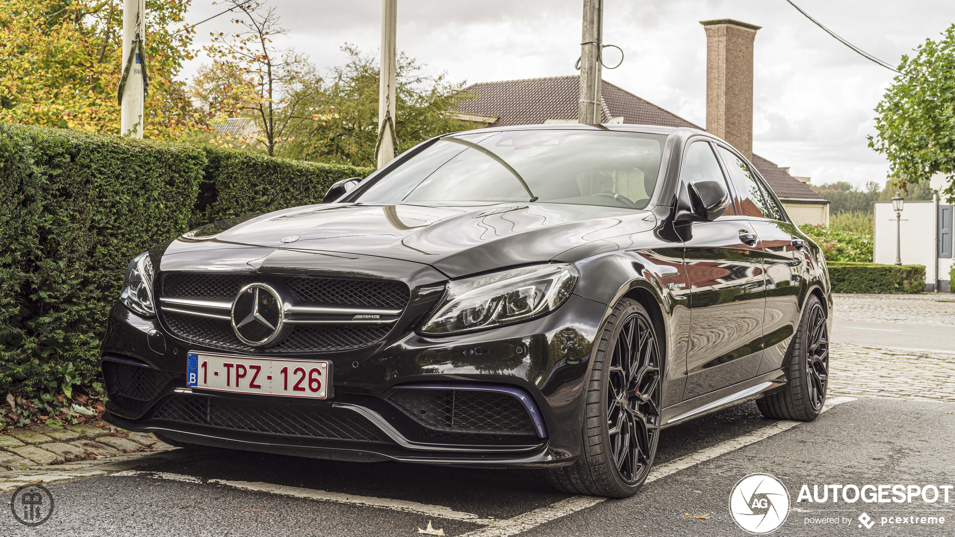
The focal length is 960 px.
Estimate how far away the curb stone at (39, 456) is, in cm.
462.9
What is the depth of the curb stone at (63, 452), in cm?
476.6
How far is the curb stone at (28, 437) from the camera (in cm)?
494.9
